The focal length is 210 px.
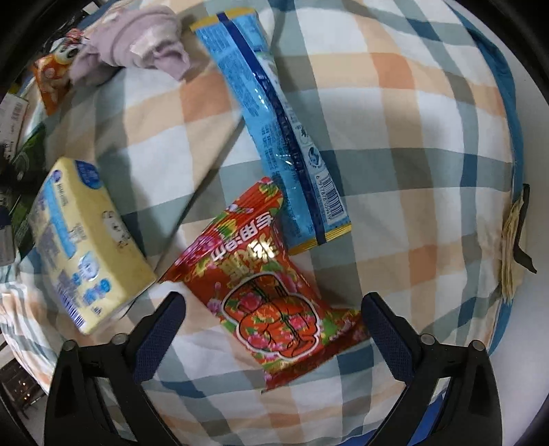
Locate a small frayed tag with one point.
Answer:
(514, 240)

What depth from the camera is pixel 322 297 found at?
13.3 centimetres

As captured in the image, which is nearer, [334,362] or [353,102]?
[353,102]

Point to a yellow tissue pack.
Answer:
[85, 247]

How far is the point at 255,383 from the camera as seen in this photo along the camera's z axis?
139 mm

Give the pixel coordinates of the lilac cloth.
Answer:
(137, 44)

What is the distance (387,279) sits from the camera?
133 millimetres

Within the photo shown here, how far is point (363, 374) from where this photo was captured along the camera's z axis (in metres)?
0.14

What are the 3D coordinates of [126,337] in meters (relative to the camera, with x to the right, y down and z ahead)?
(-0.059, 0.043, 0.063)

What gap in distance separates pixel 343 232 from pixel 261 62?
0.397ft

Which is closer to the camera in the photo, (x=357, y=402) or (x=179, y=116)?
(x=179, y=116)

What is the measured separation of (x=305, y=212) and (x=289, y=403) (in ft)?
0.55

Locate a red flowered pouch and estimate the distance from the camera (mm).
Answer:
(267,291), 118 mm

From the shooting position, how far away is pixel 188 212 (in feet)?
0.40

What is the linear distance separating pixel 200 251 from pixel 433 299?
0.19 meters

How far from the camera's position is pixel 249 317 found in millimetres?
119

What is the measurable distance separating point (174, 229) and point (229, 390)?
0.14 metres

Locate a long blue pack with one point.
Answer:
(274,130)

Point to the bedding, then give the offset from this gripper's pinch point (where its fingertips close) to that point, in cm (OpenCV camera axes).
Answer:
(411, 137), offset (9.8, -10.5, -1.4)

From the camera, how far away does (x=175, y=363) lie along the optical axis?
0.13m

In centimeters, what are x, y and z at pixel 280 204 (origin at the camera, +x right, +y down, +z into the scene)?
(0.5, -1.5, 11.5)

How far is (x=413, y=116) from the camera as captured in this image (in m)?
0.11

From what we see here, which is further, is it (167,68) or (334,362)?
(334,362)
